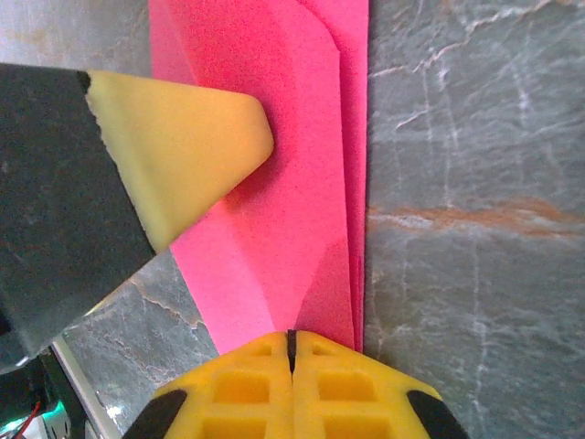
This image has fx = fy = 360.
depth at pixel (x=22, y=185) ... 6.4 centimeters.
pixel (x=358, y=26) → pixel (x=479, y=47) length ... 2.4 centimeters.
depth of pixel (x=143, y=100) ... 6.7 centimeters.
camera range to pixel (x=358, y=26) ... 7.1 centimeters.
